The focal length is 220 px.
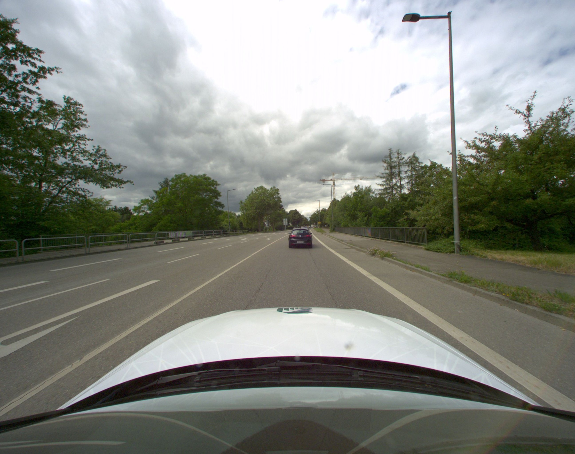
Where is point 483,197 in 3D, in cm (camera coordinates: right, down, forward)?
(856, -125, 958)

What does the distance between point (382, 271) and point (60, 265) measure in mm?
13106

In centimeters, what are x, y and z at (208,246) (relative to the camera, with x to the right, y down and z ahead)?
(-661, 166, 1719)

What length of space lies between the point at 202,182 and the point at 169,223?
8583 millimetres

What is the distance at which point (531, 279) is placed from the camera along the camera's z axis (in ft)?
17.0

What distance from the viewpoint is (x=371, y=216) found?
124 ft

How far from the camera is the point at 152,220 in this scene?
38806mm

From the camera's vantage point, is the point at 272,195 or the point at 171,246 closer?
the point at 171,246

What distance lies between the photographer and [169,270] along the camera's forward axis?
7.90 metres

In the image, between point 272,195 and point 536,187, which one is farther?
point 272,195

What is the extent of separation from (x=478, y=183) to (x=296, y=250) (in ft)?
31.9

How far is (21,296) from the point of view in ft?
16.4

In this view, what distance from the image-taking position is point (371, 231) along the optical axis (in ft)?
65.3

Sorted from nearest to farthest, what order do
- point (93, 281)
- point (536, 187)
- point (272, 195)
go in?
point (93, 281)
point (536, 187)
point (272, 195)

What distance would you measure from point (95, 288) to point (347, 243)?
50.1 feet

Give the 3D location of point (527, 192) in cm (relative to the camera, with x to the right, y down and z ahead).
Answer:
(1044, -145, 952)

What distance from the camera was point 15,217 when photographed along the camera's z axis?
15188 millimetres

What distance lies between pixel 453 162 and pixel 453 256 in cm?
390

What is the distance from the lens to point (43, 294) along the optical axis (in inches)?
199

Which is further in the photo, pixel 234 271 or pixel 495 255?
pixel 495 255

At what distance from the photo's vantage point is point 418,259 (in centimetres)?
851

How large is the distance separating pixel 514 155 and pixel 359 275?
8.87 m

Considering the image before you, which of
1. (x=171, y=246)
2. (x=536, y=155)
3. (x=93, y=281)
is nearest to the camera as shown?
(x=93, y=281)
